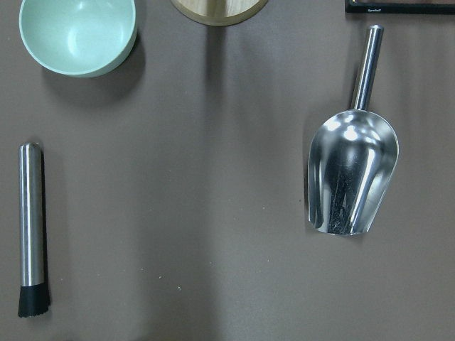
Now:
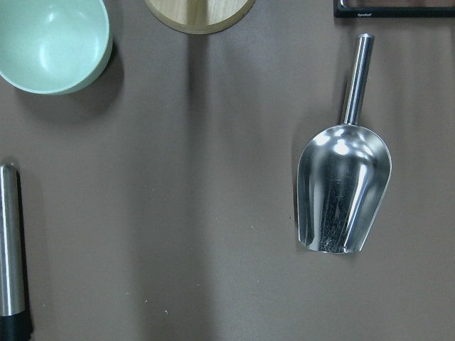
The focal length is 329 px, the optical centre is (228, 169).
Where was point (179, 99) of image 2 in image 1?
[197, 85]
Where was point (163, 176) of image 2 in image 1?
[179, 158]
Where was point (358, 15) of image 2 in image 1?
[368, 10]
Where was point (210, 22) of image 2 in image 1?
[228, 14]
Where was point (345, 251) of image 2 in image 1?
[353, 233]
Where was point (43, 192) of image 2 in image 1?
[65, 171]
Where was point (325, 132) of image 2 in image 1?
[336, 117]
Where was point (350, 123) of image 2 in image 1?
[360, 109]
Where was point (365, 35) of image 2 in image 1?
[375, 27]
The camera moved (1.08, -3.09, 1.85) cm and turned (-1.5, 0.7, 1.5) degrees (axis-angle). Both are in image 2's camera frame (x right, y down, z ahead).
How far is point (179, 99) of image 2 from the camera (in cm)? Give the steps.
In image 1: (197, 85)
Lens distortion: small
Without the rotation = (197, 85) rotated by (1.5, -0.7, -1.5) degrees = (190, 77)
Parallax in y = 77 - 99 = -22 px
Pixels from centre = 77 - 169 = -92 px
Depth = (focal length * move down - pixels from centre * move ahead) / parallax = (329 * (-3.09) - (-92) * 1.85) / (-22) = (-1016.61 - (-170.2)) / (-22) = -846.41 / (-22) = 38.5 cm
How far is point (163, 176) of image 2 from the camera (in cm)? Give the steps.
In image 1: (179, 158)
Lens distortion: small
Without the rotation = (179, 158) rotated by (1.5, -0.7, -1.5) degrees = (174, 151)
Parallax in y = 151 - 176 = -25 px
Pixels from centre = 151 - 169 = -18 px
Depth = (focal length * move down - pixels from centre * move ahead) / parallax = (329 * (-3.09) - (-18) * 1.85) / (-25) = (-1016.61 - (-33.3)) / (-25) = -983.31 / (-25) = 39.3 cm
